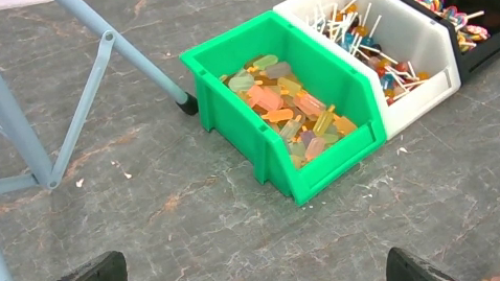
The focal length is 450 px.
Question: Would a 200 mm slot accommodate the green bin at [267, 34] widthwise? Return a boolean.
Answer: true

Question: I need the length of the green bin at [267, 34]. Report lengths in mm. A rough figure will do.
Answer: 185

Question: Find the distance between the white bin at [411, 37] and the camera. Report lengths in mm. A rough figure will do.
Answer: 493

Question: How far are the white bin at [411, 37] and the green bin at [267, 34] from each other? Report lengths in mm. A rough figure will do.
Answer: 159

